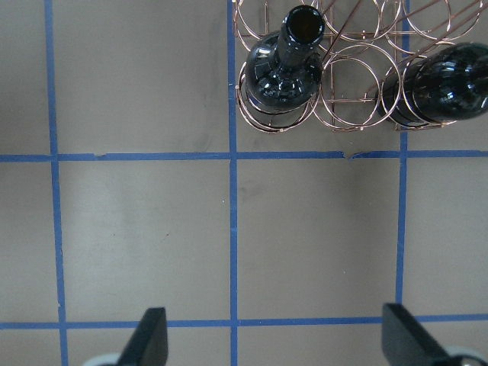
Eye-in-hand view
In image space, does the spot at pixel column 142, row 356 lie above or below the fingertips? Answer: below
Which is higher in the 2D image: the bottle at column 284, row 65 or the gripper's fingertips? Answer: the bottle at column 284, row 65
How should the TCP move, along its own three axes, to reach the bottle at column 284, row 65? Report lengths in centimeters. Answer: 1.8 right; 14.1 up; 13.5 forward
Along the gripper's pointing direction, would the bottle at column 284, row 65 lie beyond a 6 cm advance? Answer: yep
